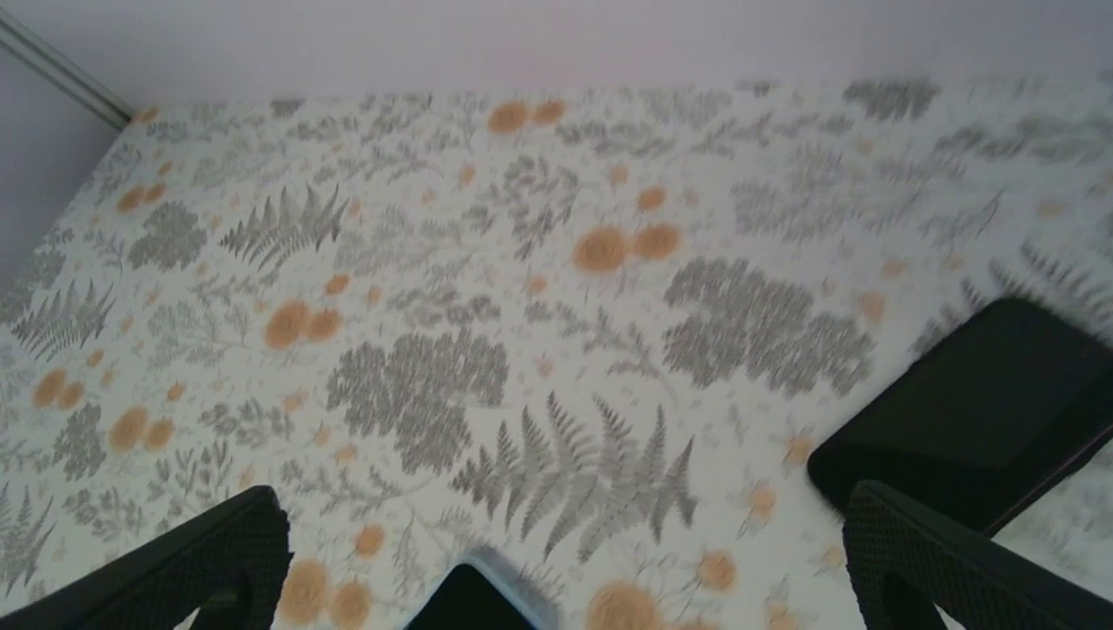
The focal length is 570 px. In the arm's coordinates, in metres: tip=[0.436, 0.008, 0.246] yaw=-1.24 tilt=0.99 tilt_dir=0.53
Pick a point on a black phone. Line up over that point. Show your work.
Black phone: pixel (991, 420)
Going straight down, the gripper lands at: (709, 601)
Error right in the image ≈ 0.146 m
Error up in the image ≈ 0.077 m
Image right, in the arm's axes = (cos(yaw), sin(yaw)) = (cos(-1.24), sin(-1.24)) = (0.325, -0.946)
Image up, in the arm's axes = (-sin(yaw), cos(yaw)) = (0.946, 0.325)
Move = error right × image right + error up × image up = 0.146 × (0.325, -0.946) + 0.077 × (0.946, 0.325) = (0.120, -0.113) m
Target = tip + move = (0.436, 0.008) + (0.120, -0.113) = (0.556, -0.105) m
Distance to move = √(0.120² + (-0.113)²) = 0.165 m
Lined up to begin with (within 0.02 m)? 0.165 ≥ 0.02, so no
